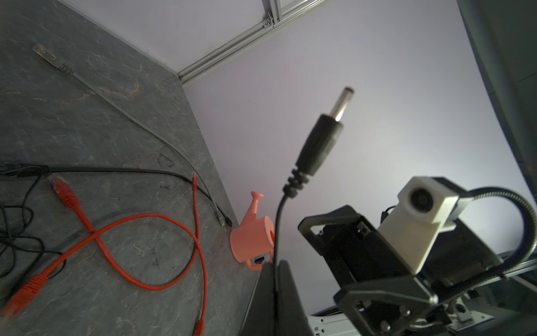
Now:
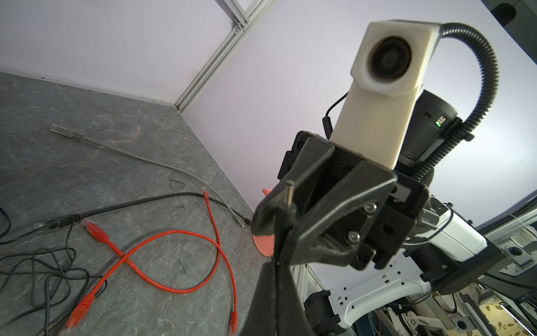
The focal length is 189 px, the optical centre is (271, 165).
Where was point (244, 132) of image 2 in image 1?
[245, 127]
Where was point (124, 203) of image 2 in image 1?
[105, 167]
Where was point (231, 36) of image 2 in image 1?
[259, 27]
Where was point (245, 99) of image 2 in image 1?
[255, 95]
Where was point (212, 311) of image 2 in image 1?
[178, 316]
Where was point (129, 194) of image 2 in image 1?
[113, 158]
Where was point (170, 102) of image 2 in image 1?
[173, 70]
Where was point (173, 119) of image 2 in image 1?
[174, 88]
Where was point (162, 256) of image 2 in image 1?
[136, 241]
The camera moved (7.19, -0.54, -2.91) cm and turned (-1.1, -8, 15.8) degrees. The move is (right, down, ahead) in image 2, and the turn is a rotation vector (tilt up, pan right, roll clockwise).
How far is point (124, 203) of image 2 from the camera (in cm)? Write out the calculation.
Match in image 1: (105, 167)
Lens distortion: small
Without the rotation = (105, 167) rotated by (1.1, 8, -15.8) degrees = (152, 201)
Disparity in x = 152 - 124 = 28 px
Pixels from centre = 152 - 271 = -119 px
Depth = (focal length × move right - pixels from centre × move ahead) / disparity = (189 × 7.19 - (-119) × (-2.91)) / 28 = (1358.91 - 346.29) / 28 = 1012.62 / 28 = 36.2 cm
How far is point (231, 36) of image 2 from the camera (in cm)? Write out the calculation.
Match in image 1: (259, 27)
Lens distortion: small, but non-square pixels can throw off triangulation
Depth by eye ≈ 69.6 cm
